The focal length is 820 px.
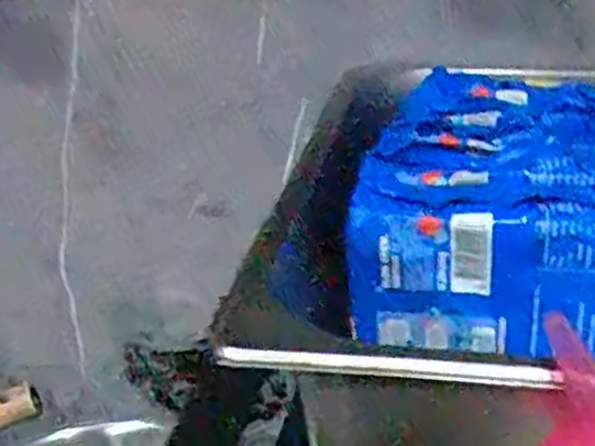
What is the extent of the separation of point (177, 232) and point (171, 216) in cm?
2.1

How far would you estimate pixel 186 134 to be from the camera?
558mm

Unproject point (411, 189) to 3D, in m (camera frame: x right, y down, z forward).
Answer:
(0.054, -0.016, 0.383)

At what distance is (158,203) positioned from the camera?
622mm

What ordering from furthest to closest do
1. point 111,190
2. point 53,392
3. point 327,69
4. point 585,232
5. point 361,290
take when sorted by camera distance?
1. point 53,392
2. point 111,190
3. point 327,69
4. point 361,290
5. point 585,232

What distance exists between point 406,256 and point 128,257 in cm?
34.5

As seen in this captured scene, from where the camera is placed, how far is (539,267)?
36.6 cm

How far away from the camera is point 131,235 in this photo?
25.21 inches

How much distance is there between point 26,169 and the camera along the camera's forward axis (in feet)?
1.852

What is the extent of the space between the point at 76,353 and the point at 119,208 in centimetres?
20.6

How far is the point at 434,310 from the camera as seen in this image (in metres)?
0.388

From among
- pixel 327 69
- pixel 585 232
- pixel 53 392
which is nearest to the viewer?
pixel 585 232

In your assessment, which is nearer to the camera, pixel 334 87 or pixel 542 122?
pixel 542 122

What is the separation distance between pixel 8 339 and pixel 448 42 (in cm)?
46.8

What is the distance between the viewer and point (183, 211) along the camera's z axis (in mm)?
639

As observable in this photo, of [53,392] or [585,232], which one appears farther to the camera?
[53,392]

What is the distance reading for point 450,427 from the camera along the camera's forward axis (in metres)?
0.503

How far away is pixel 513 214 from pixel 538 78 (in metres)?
0.179

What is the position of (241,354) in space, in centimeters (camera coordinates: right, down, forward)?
(-1.8, 4.2, 26.3)

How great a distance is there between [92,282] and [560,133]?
0.419m

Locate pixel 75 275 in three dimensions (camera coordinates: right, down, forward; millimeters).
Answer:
(-183, 43, 683)

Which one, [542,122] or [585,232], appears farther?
[542,122]

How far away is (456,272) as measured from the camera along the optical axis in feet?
1.240
